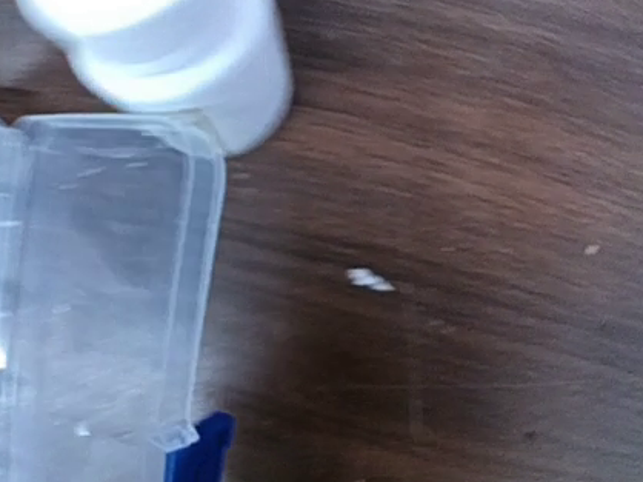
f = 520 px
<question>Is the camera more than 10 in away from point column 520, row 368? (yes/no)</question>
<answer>No</answer>
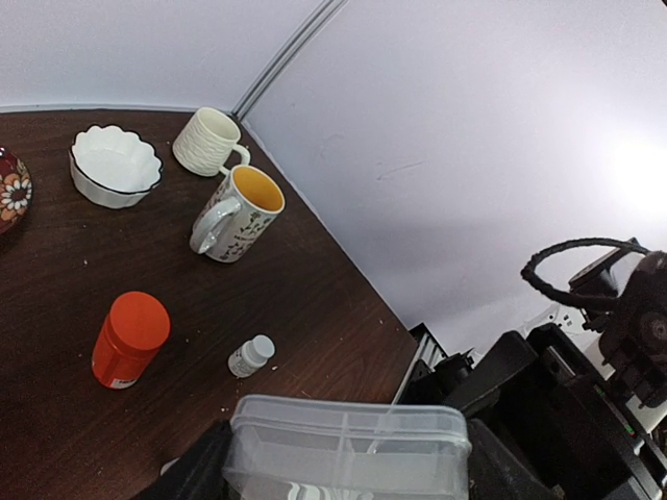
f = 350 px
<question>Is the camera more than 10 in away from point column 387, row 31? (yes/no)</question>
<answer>Yes</answer>
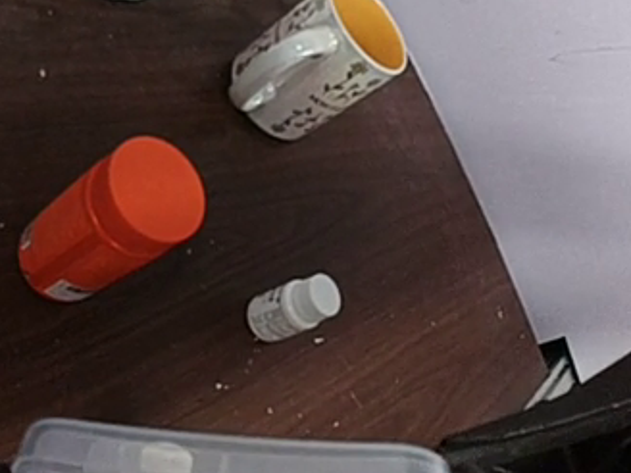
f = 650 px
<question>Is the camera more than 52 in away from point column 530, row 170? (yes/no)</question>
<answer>No</answer>
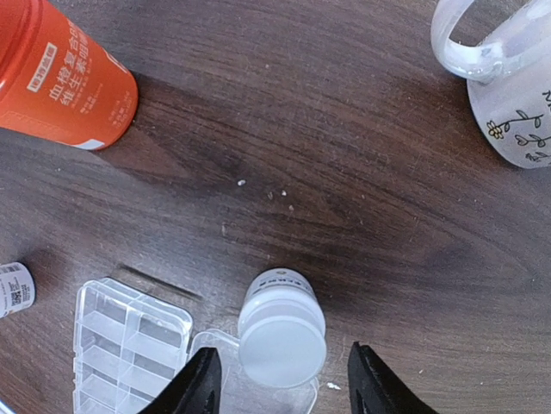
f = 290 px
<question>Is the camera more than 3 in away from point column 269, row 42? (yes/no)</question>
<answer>Yes</answer>
